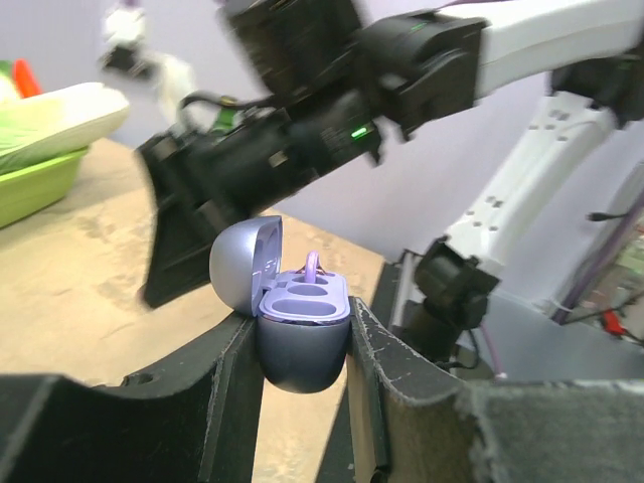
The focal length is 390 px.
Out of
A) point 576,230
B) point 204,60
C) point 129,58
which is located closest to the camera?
point 129,58

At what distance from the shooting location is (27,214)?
0.493m

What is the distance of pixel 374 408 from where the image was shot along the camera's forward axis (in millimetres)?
76

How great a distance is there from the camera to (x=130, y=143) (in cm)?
85.0

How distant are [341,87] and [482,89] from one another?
0.108 metres

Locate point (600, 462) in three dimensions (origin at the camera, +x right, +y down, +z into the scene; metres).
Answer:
(0.021, 0.017, 0.030)

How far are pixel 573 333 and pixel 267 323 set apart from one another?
2.499ft

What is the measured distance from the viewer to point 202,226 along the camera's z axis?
25.8 centimetres

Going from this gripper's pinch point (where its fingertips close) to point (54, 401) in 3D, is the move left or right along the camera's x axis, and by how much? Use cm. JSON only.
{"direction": "left", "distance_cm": 1.7}

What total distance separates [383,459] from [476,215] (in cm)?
40.2

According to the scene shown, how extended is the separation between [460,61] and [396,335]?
375mm

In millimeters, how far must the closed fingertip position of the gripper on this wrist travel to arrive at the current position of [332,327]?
43

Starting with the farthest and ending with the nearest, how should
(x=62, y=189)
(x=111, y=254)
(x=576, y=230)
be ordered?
1. (x=576, y=230)
2. (x=62, y=189)
3. (x=111, y=254)

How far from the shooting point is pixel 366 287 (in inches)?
24.72

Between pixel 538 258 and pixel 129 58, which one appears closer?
pixel 129 58

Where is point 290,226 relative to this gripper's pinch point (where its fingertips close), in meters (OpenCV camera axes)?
(-0.062, -0.057, 0.574)

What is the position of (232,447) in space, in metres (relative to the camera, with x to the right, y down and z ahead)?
(-0.023, 0.049, 0.093)

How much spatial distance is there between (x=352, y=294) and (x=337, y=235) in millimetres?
237

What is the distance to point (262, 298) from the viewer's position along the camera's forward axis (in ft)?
0.385

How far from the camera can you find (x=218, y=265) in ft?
0.357

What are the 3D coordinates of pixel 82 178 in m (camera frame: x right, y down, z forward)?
(-0.399, -0.107, 0.630)

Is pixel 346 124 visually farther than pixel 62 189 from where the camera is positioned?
No

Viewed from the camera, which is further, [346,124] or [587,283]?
[587,283]

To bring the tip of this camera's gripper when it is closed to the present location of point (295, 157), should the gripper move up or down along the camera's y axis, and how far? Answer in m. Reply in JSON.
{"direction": "up", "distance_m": 0.080}

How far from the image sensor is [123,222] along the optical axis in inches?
21.96

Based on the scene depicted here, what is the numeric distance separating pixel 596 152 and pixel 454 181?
22.4cm

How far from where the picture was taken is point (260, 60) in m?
0.212
